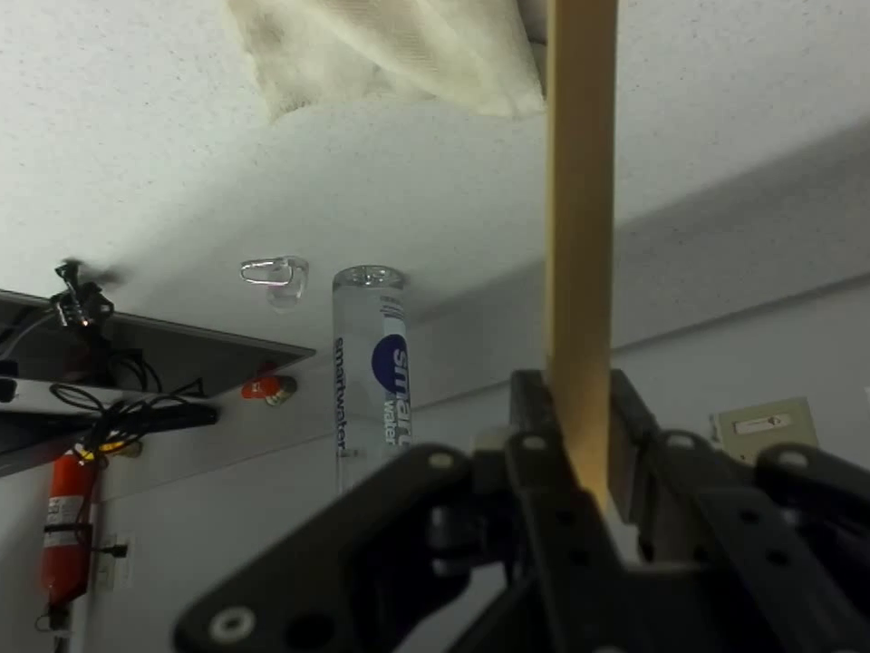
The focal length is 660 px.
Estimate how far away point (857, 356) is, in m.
0.501
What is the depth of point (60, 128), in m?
0.447
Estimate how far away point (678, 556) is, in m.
0.108
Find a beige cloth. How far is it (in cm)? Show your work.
Position in the image: (336, 51)
Opposite edges: (251, 58), (532, 58)
Apparent size = 532 − 251 = 281 px
Physical size ≈ 16.5 cm
Distance from the camera = focal length × physical size / apparent size = 660 × 16.5 / 281 = 38.8 cm
